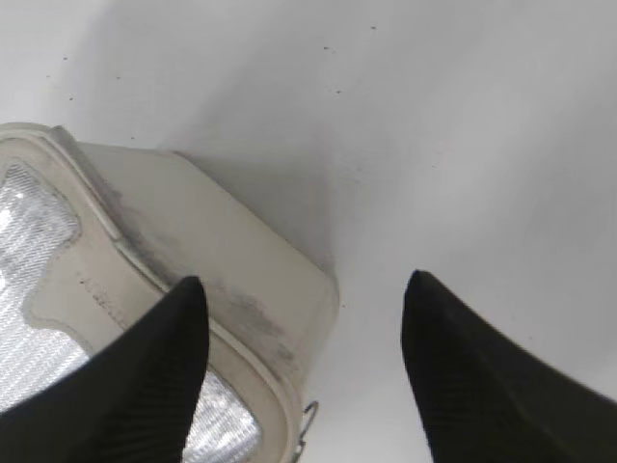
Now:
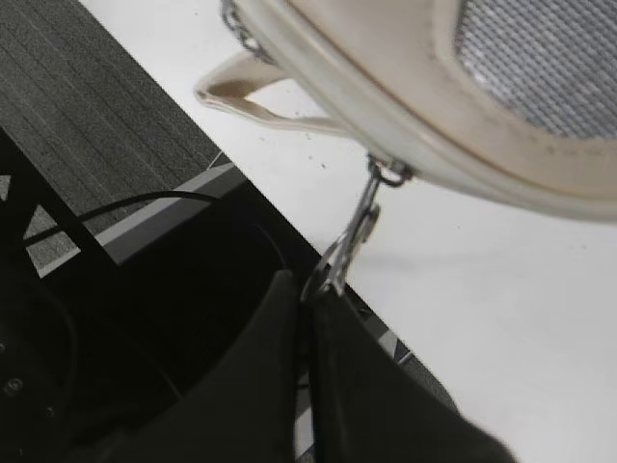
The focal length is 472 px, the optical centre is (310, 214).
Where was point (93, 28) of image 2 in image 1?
out of view
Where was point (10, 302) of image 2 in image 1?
out of view
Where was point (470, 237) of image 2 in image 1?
out of view
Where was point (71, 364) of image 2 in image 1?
out of view
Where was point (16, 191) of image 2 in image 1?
out of view
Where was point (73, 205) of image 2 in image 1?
out of view
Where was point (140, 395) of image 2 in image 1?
out of view
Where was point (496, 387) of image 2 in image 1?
out of view
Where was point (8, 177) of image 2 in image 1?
out of view
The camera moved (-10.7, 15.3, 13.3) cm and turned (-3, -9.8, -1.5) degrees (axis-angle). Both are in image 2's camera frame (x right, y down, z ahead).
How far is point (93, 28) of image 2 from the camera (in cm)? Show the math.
Same point in image 1: out of view, so can't triangulate
Depth: about 117.7 cm
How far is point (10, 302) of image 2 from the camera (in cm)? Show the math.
Same point in image 1: out of view, so can't triangulate
Depth: about 30.5 cm
